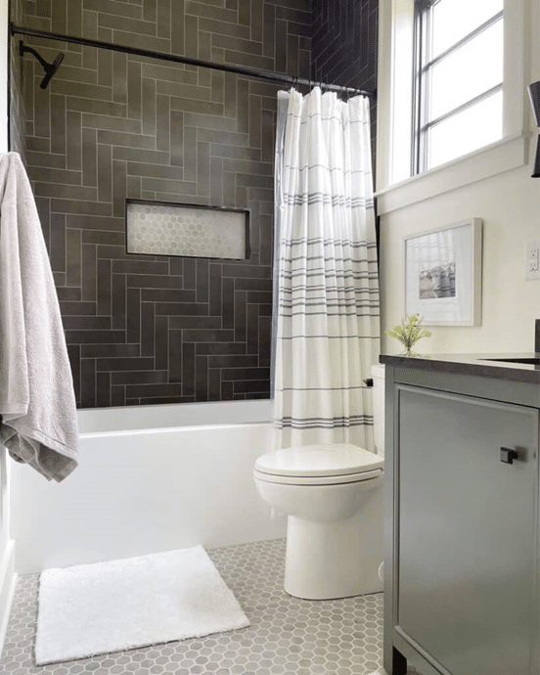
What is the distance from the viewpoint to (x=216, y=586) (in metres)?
2.06

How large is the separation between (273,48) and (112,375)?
7.43 ft

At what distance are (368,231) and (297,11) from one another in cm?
188

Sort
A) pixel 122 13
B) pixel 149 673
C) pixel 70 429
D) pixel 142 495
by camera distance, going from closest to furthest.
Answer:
1. pixel 149 673
2. pixel 70 429
3. pixel 142 495
4. pixel 122 13

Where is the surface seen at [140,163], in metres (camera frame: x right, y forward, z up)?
(-0.75, 3.15, 1.00)

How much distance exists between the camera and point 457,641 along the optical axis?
1233 millimetres

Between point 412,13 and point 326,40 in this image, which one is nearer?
point 412,13

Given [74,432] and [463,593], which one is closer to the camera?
[463,593]

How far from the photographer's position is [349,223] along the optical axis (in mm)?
2551

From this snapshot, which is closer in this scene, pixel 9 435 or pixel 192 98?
pixel 9 435

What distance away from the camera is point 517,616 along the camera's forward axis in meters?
1.07

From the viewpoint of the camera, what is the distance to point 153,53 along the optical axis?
2.38 meters

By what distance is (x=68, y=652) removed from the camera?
164 centimetres

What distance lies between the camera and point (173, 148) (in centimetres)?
321

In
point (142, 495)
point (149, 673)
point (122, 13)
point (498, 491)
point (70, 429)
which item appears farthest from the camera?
point (122, 13)

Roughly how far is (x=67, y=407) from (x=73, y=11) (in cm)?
239

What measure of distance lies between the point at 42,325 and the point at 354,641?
55.3 inches

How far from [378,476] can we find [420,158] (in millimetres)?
1498

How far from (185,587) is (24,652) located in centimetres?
58

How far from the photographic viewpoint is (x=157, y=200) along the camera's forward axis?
3197mm

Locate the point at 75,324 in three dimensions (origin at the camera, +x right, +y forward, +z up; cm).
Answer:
(-109, 305, 7)

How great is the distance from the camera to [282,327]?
2457 millimetres

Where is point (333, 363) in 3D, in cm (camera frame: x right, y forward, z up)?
(29, 249, -12)
